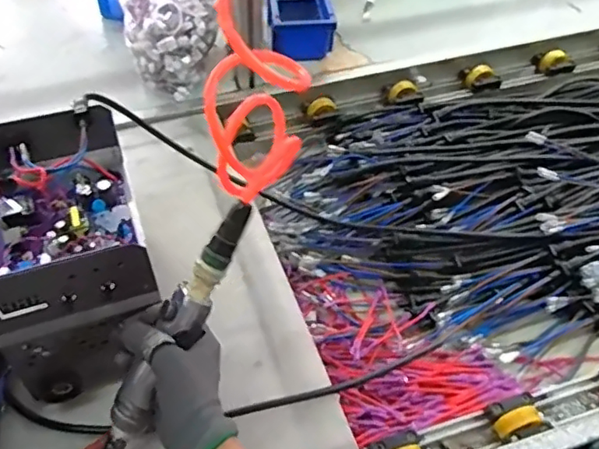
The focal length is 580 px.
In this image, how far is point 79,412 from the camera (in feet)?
1.946

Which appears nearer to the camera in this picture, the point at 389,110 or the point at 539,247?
the point at 539,247

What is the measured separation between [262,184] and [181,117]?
44.0 cm

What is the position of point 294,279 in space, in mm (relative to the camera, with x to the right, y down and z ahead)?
(-7, 75, 789)

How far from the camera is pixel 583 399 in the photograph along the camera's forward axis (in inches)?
26.84

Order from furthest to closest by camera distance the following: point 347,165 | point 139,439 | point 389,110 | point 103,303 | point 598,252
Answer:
point 389,110
point 347,165
point 598,252
point 139,439
point 103,303

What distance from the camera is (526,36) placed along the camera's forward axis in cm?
110.3

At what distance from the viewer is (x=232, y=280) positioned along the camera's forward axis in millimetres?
711

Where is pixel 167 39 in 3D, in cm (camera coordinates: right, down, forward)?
(-19.5, -27.4, 85.7)

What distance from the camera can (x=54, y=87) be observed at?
965 millimetres

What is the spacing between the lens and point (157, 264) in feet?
2.663

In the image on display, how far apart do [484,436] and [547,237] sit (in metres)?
0.298

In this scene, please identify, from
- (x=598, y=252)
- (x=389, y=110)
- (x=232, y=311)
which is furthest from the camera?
(x=389, y=110)

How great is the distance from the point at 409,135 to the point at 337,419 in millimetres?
496

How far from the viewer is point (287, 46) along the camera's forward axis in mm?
964

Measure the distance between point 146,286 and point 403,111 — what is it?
0.597 meters

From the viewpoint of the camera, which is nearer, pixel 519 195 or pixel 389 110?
pixel 519 195

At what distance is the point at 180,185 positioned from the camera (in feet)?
2.663

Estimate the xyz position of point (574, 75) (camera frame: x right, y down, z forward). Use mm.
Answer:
(477, -260, 1051)

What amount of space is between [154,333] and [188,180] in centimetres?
37.1

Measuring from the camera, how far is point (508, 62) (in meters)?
1.072

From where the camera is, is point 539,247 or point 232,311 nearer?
point 232,311

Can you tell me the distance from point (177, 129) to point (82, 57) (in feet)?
0.898
